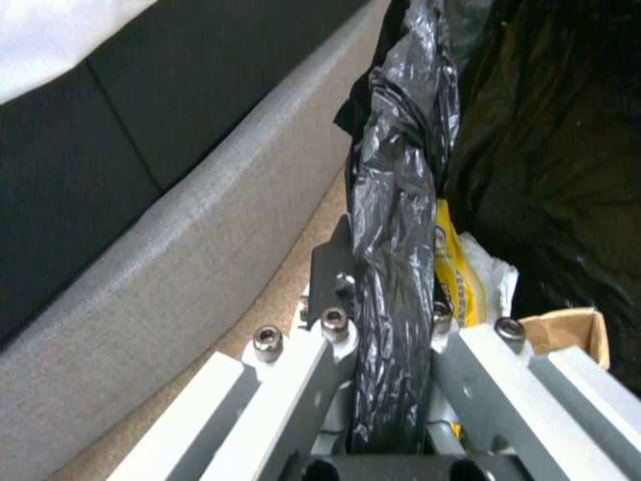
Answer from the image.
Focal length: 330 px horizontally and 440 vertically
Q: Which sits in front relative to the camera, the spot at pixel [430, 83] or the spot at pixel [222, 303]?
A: The spot at pixel [430, 83]
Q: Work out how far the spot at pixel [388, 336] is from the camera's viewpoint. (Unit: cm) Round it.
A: Roughly 10 cm
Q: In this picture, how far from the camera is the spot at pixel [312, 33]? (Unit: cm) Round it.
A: Roughly 44 cm
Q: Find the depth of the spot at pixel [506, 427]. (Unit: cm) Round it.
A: Roughly 7 cm
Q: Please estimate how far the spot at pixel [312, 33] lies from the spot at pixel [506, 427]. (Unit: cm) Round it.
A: Roughly 44 cm
